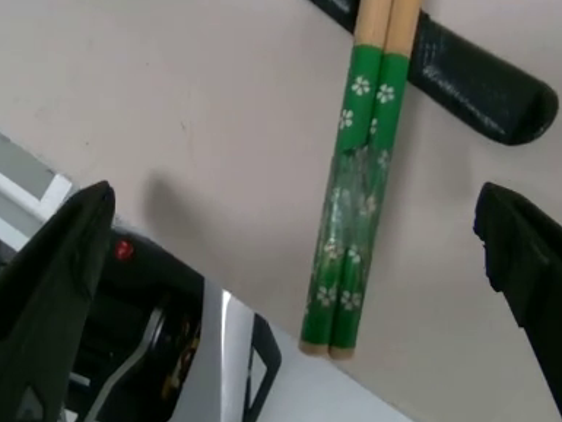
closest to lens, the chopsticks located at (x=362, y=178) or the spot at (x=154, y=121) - The chopsticks located at (x=362, y=178).
